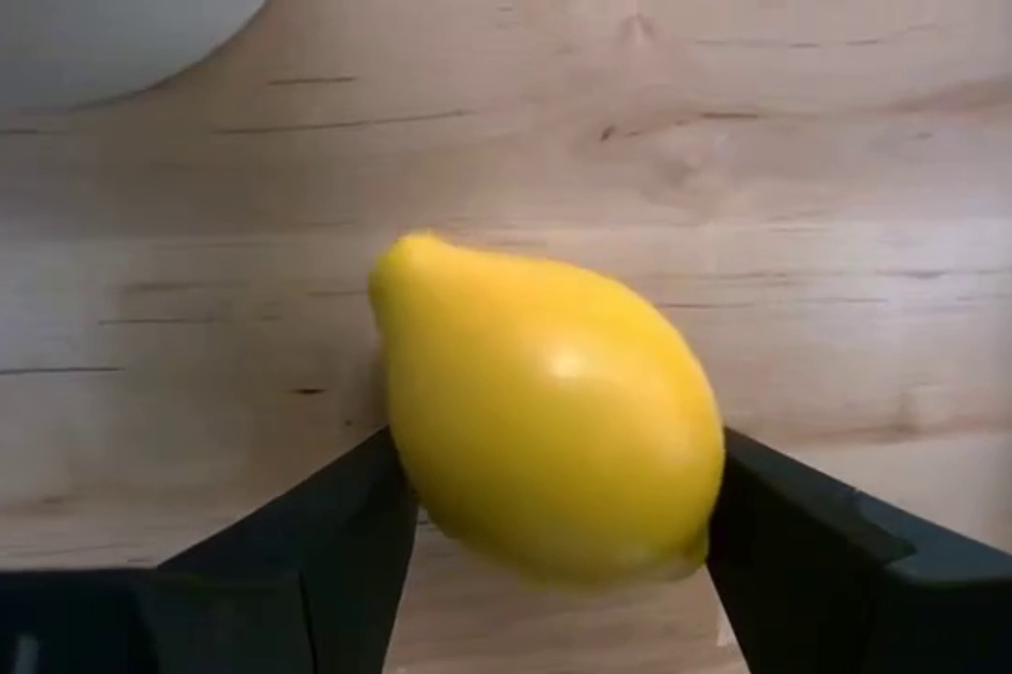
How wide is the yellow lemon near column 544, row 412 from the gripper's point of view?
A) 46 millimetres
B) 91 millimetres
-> A
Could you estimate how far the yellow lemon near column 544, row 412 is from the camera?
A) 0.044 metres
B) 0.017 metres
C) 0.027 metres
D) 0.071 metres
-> D
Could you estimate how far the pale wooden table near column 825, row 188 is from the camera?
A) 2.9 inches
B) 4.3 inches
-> B
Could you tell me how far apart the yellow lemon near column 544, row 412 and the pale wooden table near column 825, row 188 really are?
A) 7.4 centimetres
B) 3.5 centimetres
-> A
